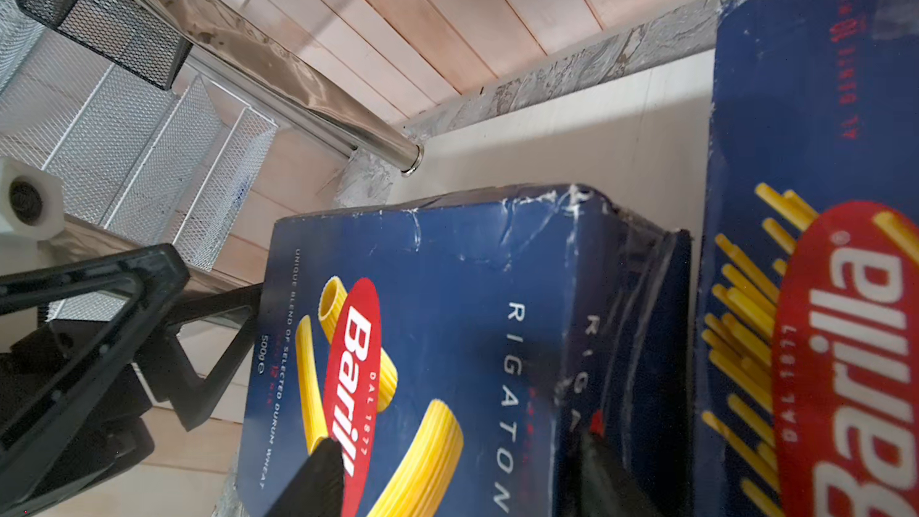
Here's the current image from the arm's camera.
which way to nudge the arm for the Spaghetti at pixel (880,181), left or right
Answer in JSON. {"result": "right"}
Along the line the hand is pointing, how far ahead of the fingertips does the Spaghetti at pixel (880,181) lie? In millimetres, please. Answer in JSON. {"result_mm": 29}
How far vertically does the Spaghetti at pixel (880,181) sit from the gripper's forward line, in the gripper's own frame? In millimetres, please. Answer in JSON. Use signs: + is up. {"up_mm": 52}
